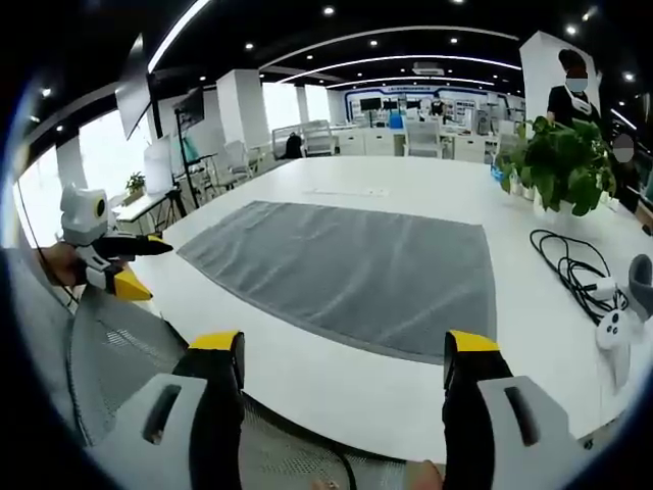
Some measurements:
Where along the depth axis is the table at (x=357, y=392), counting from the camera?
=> approx. 18.2 cm
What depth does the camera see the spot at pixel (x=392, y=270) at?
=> approx. 34.0 cm
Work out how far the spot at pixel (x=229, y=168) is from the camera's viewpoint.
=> approx. 321.2 cm
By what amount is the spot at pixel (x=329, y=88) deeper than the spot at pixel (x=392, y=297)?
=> approx. 550.2 cm
